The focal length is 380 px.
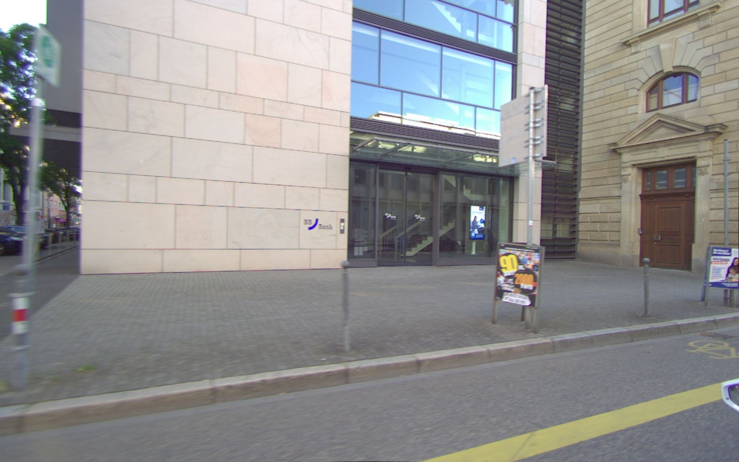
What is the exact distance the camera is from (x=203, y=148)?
10024 mm

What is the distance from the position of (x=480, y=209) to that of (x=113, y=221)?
1410 inches

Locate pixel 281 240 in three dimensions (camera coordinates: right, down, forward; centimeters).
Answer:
(-263, 17, 1098)

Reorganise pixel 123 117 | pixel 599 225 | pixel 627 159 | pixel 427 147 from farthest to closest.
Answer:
pixel 599 225 > pixel 627 159 > pixel 427 147 > pixel 123 117

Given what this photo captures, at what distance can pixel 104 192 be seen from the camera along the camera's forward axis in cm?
911

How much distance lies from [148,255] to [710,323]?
1210cm

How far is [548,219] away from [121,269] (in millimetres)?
17152

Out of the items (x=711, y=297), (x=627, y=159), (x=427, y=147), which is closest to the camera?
(x=711, y=297)

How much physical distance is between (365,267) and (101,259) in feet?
21.2

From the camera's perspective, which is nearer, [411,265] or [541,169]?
[411,265]

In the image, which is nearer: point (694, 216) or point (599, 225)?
point (694, 216)

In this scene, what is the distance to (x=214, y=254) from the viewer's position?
1024cm

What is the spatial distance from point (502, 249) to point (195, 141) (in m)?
8.20

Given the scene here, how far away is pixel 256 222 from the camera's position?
1066 cm

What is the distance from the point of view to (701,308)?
729cm

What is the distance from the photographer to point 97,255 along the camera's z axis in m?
9.12

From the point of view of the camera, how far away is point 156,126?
9524 mm

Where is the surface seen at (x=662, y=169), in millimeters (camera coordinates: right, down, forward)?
(11529, -2465, 15048)

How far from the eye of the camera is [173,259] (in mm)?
9812

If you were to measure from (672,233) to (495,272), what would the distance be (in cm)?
1316

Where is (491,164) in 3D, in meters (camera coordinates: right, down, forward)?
(4.45, -2.49, 14.18)

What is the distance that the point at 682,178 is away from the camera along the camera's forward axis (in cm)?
1448

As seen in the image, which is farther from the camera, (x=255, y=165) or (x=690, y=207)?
(x=690, y=207)
